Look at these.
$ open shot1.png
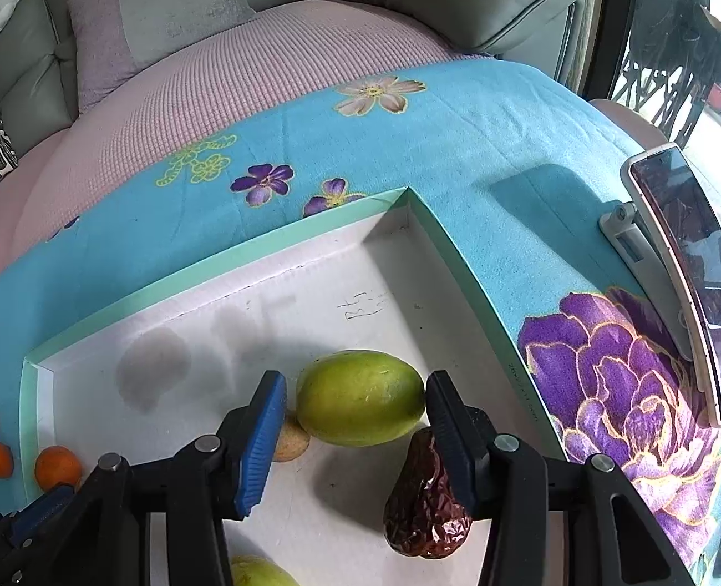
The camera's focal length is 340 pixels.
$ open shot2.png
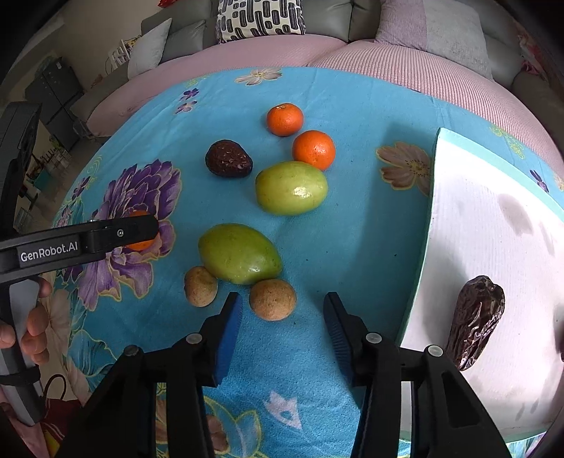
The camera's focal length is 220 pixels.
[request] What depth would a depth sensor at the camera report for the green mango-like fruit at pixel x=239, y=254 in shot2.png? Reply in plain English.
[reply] Close to 4.7 in.
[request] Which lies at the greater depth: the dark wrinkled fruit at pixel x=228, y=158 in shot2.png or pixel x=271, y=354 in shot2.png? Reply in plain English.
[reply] The dark wrinkled fruit at pixel x=228, y=158 in shot2.png, I'd say.
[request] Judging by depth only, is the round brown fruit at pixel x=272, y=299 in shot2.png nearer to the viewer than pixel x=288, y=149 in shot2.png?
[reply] Yes.
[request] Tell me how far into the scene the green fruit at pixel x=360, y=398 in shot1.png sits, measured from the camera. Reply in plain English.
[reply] Roughly 4.5 in.
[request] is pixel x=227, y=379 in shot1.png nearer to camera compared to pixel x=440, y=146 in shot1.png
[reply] Yes.
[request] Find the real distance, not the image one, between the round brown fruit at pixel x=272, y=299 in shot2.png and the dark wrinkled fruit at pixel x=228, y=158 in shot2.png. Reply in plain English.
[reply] roughly 4.8 in
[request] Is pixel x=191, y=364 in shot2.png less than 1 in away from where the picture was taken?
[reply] No.
